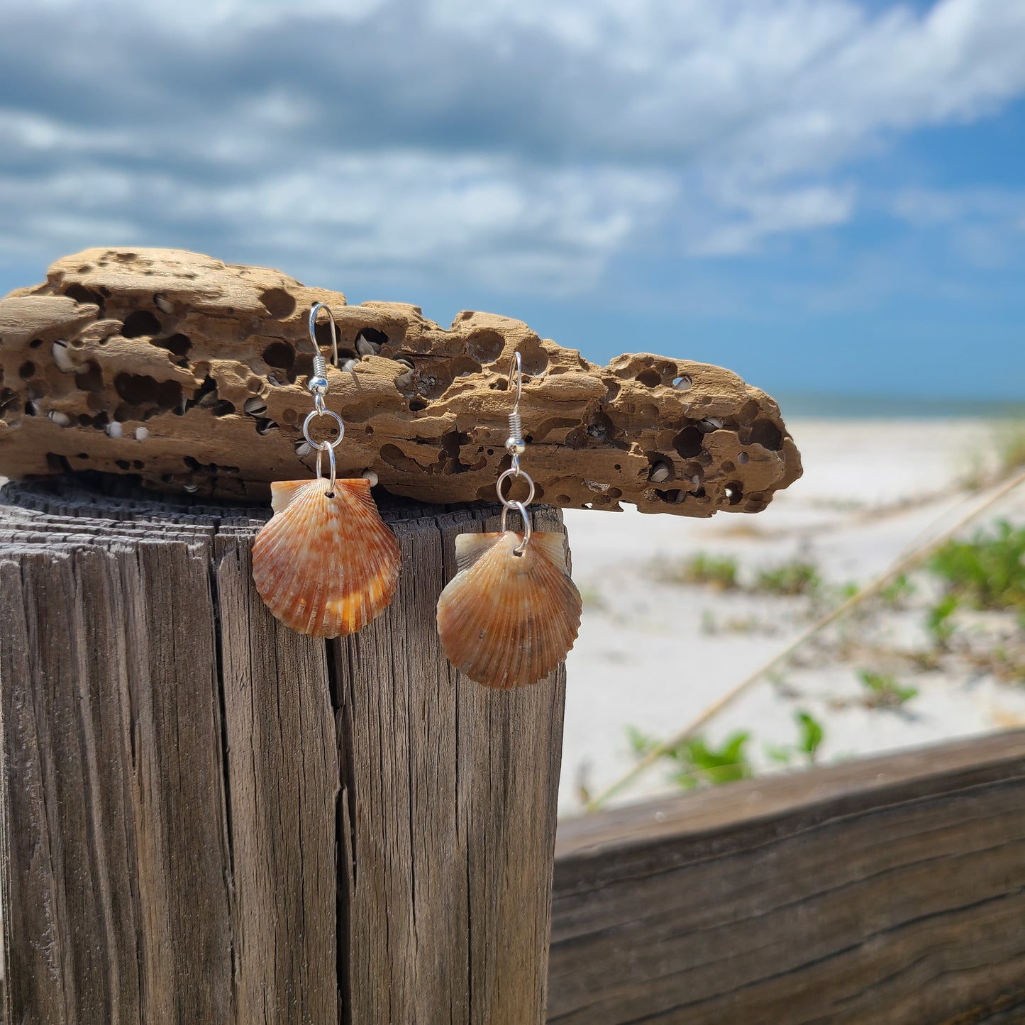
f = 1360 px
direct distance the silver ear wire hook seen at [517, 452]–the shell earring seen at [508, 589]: 2 cm
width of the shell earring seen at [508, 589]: 2 cm
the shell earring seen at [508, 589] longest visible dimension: 5 cm
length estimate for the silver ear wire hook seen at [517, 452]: 3 cm
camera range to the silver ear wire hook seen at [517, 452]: 22 cm
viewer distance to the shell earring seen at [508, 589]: 22 cm
